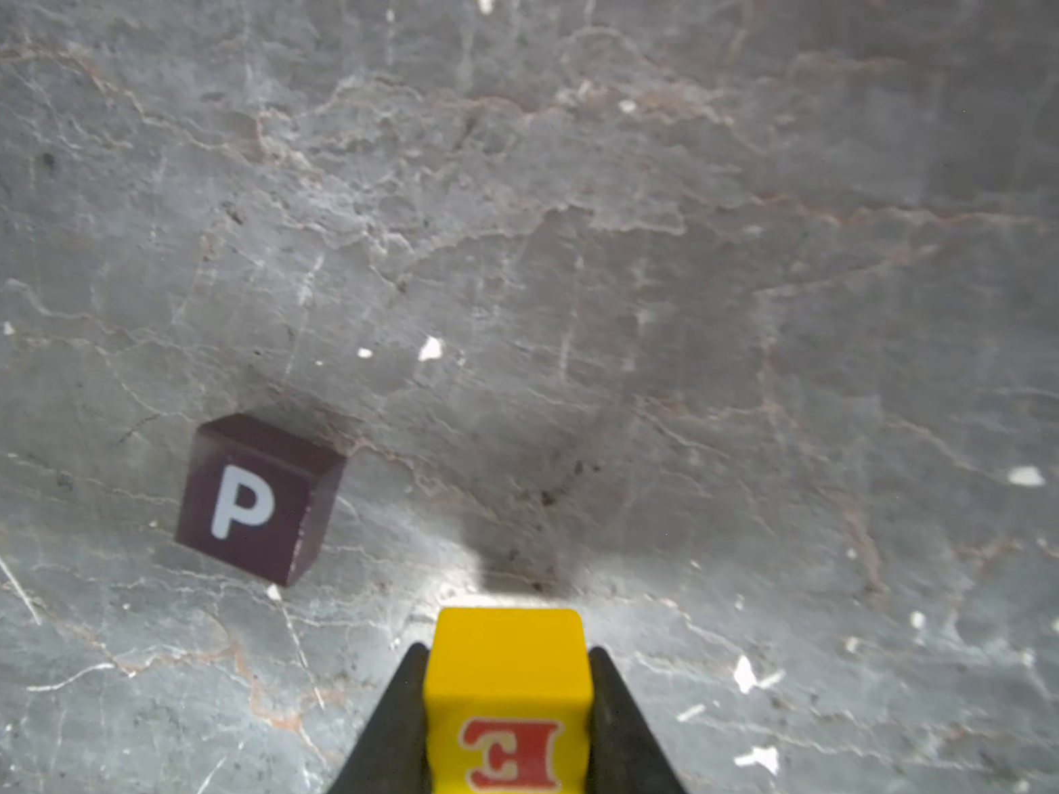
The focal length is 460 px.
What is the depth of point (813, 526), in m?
0.109
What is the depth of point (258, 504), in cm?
10.4
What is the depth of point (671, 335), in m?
0.103
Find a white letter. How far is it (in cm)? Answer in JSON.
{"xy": [229, 512], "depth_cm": 10.5}
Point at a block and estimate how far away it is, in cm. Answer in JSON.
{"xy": [261, 478], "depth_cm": 10.3}
